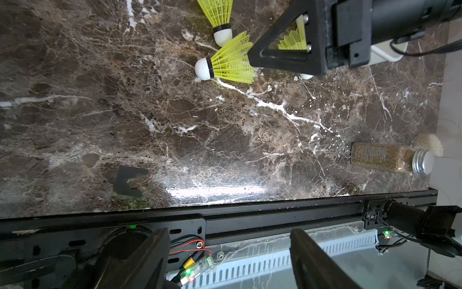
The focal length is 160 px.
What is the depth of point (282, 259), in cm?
31.6
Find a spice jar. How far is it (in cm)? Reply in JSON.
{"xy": [397, 159], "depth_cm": 30.2}
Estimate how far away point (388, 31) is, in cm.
12.9
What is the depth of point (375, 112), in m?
0.41
